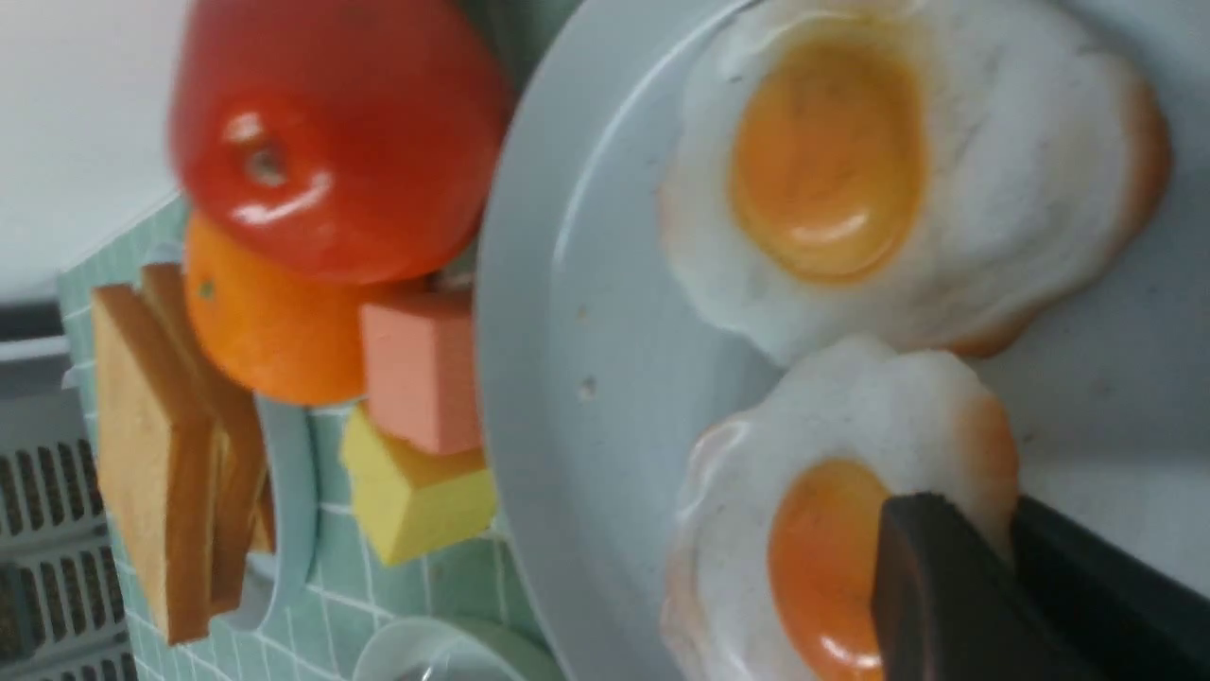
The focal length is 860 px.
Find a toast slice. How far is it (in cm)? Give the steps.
Pixel: (157, 438)
Edges: (155, 319), (166, 640)
Apparent size = √((166 - 155)² + (640 - 319)²) = 321 px
Real size ≈ 13.8 cm
Depth = focal length · real size / apparent size = 860 · 13.8 / 321 = 37.0 cm
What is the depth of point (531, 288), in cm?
21.3
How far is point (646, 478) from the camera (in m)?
0.21
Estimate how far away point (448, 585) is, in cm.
30.0
